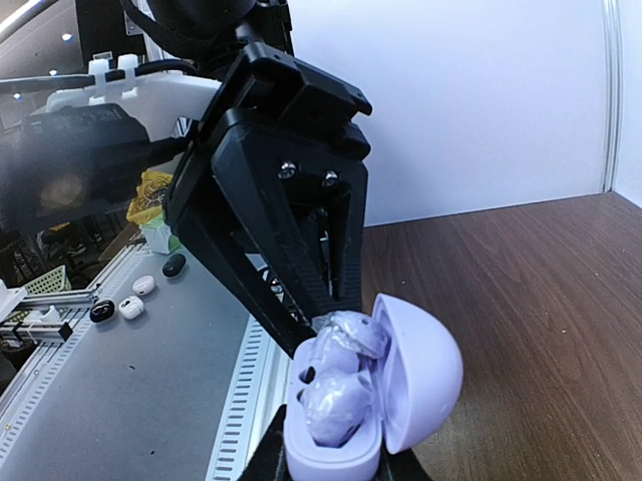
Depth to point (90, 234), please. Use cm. 276.6
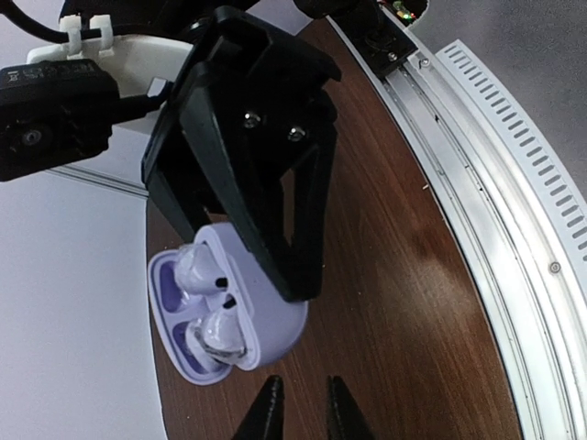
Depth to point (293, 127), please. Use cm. 11.5
